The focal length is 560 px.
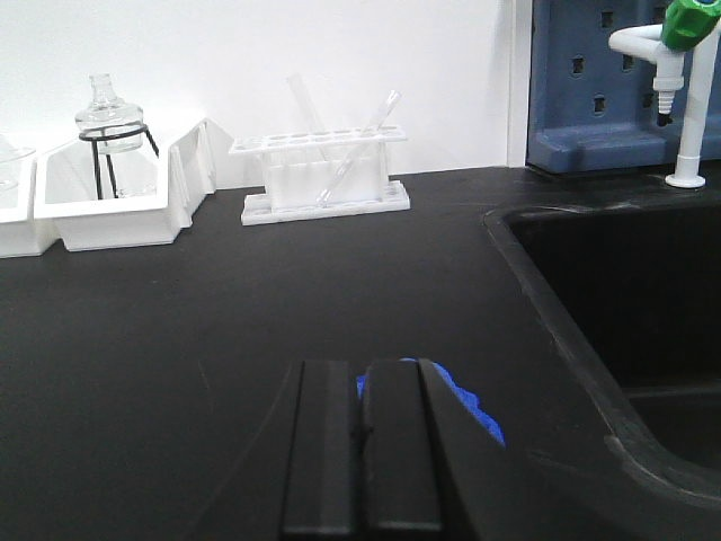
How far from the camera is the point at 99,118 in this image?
65.0 centimetres

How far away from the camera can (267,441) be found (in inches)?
3.47

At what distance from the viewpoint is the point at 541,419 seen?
35.5 centimetres

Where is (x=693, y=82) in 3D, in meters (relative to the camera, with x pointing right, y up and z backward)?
(0.375, 0.190, -0.635)

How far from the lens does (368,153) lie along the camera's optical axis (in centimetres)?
69.4

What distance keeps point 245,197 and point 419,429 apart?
0.737 metres

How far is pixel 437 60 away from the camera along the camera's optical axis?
0.783 metres

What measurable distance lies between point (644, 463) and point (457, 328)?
0.170 m

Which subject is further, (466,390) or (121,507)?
(466,390)

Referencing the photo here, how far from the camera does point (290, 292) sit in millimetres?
535

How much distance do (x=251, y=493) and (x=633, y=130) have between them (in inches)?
32.33

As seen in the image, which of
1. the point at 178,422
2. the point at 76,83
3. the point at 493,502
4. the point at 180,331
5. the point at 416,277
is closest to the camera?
the point at 493,502

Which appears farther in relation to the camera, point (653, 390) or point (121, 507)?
point (653, 390)

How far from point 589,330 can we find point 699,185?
8.57 inches

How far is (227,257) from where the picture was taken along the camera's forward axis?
24.34 inches

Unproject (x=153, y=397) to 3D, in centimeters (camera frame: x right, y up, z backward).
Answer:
(-14.8, -10.5, -40.7)

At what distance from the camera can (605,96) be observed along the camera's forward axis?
0.775m

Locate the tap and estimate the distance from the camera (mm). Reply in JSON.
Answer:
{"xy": [669, 79], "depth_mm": 498}
